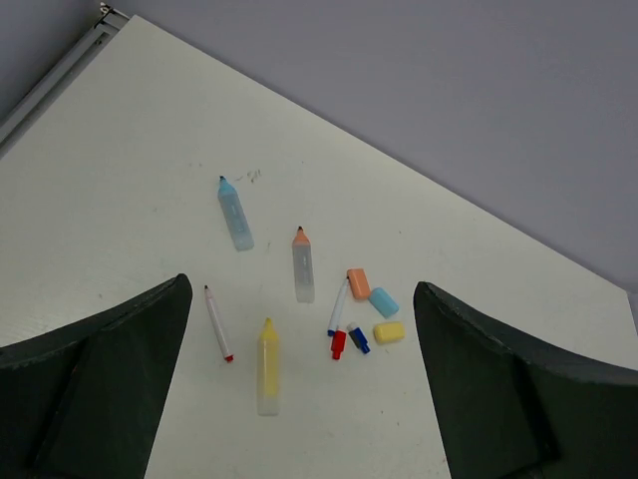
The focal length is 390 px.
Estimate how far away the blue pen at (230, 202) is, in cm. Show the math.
Physical span ≈ 10.4 cm
Opposite edges: (221, 175), (245, 249)
Span in the image = √((245 - 221)² + (249 - 175)²) = 78 px
Distance from the camera = focal length × physical span / span in the image = 390 × 10.4 / 78 = 52.0 cm
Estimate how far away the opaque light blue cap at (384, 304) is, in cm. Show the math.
Physical span ≈ 4.3 cm
Opposite edges: (372, 290), (393, 314)
Span in the image = √((393 - 372)² + (314 - 290)²) = 32 px
Distance from the camera = focal length × physical span / span in the image = 390 × 4.3 / 32 = 52.4 cm
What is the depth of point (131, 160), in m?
0.469
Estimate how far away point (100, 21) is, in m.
0.552
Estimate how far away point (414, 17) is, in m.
0.497
